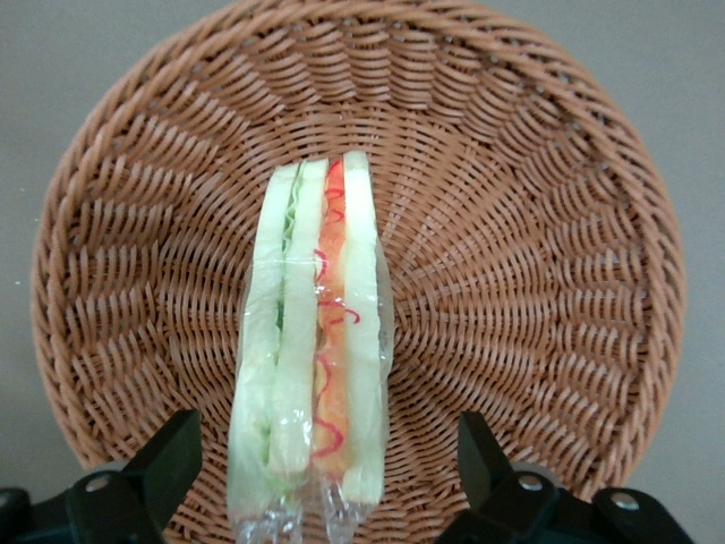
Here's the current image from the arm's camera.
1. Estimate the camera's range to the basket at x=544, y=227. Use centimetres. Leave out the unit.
23.3
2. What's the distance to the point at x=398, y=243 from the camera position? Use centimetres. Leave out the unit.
22.8
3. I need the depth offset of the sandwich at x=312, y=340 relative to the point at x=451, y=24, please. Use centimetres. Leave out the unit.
-2.3
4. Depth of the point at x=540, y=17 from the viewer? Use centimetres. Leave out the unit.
22.5
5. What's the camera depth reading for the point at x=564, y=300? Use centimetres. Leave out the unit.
23.5
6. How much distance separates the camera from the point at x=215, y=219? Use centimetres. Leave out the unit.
22.9
